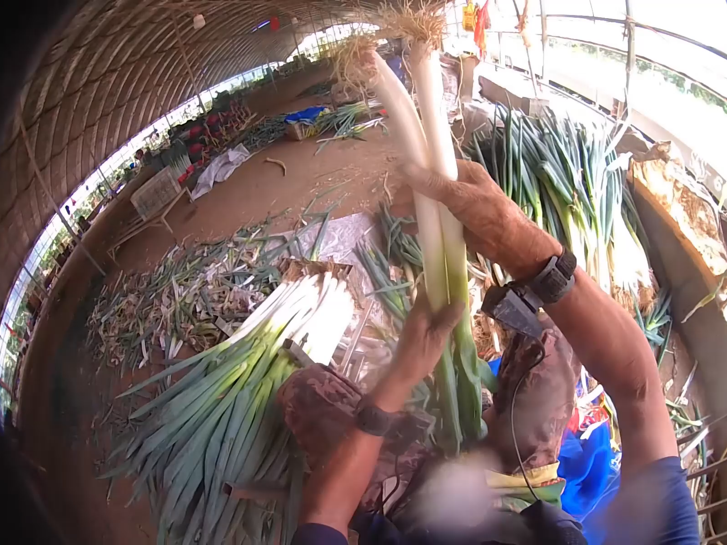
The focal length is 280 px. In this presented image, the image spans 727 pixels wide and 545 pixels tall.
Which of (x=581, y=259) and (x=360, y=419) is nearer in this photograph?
(x=360, y=419)

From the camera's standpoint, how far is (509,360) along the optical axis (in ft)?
1.496

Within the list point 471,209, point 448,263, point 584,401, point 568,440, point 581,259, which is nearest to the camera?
point 471,209

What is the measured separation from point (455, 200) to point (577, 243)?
823mm

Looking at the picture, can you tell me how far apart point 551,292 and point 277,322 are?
0.656 metres

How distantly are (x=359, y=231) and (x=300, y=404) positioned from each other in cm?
125.7

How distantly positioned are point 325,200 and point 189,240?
1366 millimetres

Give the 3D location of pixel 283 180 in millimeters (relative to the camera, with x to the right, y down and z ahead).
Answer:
(-746, -828, 2385)

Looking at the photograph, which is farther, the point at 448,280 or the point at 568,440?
the point at 568,440

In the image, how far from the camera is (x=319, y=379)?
470 millimetres

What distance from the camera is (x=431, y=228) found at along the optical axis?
0.292 m

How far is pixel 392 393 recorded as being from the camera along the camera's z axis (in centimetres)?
31.6

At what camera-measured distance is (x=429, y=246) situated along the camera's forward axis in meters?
0.302

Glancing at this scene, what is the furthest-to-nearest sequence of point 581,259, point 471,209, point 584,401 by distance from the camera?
point 581,259 > point 584,401 > point 471,209

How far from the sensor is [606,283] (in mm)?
680

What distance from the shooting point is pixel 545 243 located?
0.208 meters

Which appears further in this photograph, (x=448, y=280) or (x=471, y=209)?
(x=448, y=280)

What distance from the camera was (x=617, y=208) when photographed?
0.721 meters

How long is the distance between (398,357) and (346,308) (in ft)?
1.849

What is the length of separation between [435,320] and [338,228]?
140.2 cm

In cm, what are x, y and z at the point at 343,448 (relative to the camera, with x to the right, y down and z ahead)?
(-3.2, 22.4, 30.6)

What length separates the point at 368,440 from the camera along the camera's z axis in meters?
0.308

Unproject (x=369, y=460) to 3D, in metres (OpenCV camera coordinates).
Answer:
(0.000, 0.248, 0.310)
